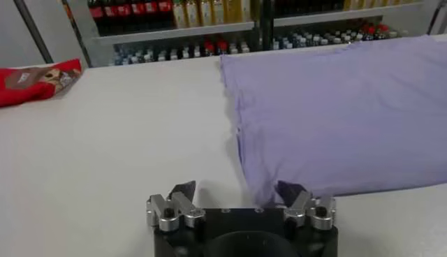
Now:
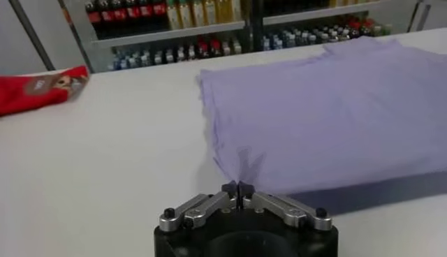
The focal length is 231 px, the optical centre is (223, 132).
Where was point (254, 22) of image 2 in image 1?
[264, 24]
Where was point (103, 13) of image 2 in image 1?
[106, 8]
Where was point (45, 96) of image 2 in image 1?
[28, 90]
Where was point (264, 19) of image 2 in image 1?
[275, 20]
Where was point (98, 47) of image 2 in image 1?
[100, 44]
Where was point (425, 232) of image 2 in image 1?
out of view
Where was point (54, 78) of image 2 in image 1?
[41, 71]
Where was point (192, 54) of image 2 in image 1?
[197, 54]
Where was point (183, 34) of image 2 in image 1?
[189, 33]
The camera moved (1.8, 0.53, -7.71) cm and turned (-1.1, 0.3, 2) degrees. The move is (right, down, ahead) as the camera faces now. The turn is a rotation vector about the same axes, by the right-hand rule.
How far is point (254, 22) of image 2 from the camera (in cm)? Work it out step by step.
Match in image 1: (264, 24)
Lens distortion: small
Corrected for the turn = (264, 24) rotated by (1.1, -0.3, -2) degrees = (259, 17)
Parallax in x = 259 - 254 = 5 px, too small to triangulate
Estimated depth ≈ 128.2 cm
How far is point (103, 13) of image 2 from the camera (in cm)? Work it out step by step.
Match in image 1: (106, 8)
Lens distortion: small
Corrected for the turn = (106, 8) rotated by (1.1, -0.3, -2) degrees = (99, 6)
Parallax in y = 6 - 13 = -7 px, too small to triangulate
Estimated depth ≈ 126.2 cm
